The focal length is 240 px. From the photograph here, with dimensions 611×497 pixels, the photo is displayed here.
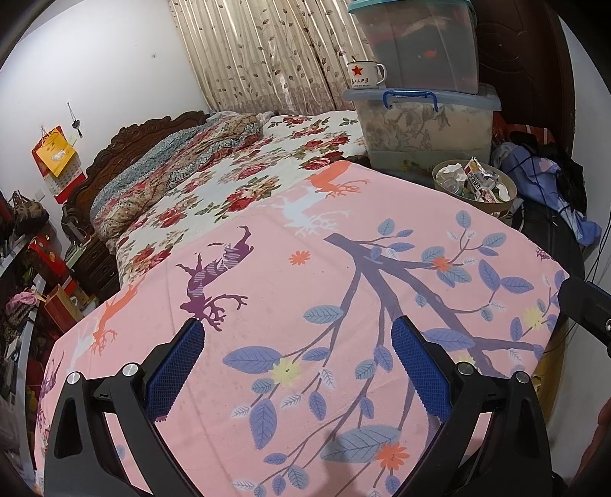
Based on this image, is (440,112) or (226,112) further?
(226,112)

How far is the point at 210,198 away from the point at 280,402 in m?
0.881

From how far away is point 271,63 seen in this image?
4.270 feet

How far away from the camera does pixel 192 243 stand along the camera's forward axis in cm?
51.3

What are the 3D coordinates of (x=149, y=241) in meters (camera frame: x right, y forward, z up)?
(-0.623, 0.792, 0.033)

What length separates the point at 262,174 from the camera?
90.8 centimetres

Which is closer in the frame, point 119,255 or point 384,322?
point 384,322

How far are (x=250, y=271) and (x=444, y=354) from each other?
12.77 inches

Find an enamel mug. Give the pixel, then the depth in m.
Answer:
(365,74), 0.526 m

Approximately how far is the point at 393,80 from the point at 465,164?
1.067ft

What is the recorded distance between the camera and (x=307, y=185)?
1.862 feet

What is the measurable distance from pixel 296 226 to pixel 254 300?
17.0 centimetres

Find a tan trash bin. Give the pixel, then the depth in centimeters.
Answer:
[497,206], 34.8 centimeters

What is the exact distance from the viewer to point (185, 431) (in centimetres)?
17.9

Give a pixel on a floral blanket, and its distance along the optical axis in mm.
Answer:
(236, 179), 974 mm

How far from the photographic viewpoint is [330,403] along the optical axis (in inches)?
7.35

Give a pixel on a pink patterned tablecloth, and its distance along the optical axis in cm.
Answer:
[305,291], 30.3 cm

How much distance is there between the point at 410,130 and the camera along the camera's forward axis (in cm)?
55.6

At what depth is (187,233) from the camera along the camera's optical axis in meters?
0.704

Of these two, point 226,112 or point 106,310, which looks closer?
point 106,310

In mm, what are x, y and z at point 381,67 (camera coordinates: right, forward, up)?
(224, 508, 530)
